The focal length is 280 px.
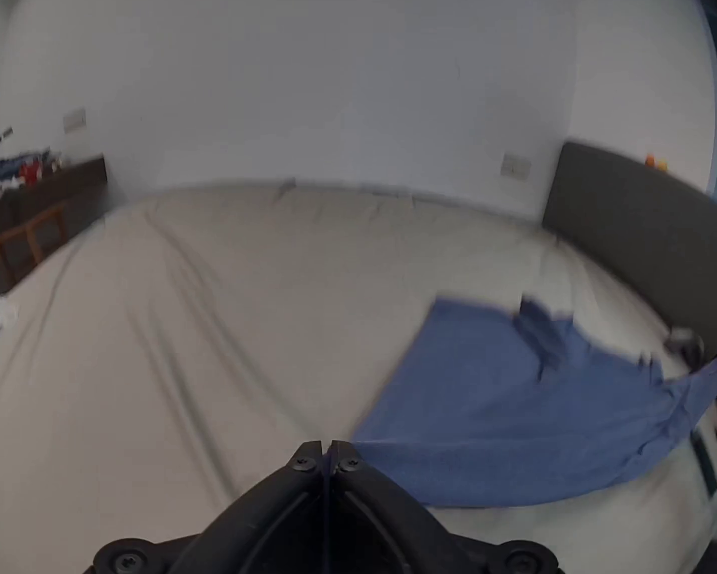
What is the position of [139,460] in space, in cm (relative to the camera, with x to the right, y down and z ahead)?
(-21.5, 16.8, 18.7)

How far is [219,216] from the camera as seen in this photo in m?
0.766

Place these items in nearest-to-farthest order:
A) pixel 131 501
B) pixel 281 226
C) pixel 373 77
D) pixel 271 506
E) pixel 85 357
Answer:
pixel 271 506 < pixel 131 501 < pixel 85 357 < pixel 281 226 < pixel 373 77

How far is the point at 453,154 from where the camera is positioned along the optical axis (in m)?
1.184

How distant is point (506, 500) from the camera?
195 millimetres

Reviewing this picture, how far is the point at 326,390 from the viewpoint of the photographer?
0.311 meters

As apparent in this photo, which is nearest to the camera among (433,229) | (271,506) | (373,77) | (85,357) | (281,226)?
(271,506)

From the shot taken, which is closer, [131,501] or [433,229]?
[131,501]

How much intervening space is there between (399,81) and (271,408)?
125.7 cm

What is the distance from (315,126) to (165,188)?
74.6 cm

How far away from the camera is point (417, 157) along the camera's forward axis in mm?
1184

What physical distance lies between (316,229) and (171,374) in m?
0.521

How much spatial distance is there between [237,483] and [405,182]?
4.182 feet

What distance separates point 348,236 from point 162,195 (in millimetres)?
866

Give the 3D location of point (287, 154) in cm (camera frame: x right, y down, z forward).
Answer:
(-28.9, -57.5, 112.1)

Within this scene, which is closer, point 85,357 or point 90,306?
point 85,357

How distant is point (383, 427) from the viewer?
0.897ft

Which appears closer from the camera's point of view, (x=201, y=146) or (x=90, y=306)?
(x=90, y=306)

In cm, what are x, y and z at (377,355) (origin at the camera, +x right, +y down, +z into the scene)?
(2.6, 9.1, 37.3)

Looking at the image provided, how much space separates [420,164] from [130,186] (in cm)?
138.1

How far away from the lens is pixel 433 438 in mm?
262

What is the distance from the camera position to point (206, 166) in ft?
3.559

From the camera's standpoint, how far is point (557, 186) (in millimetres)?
1195
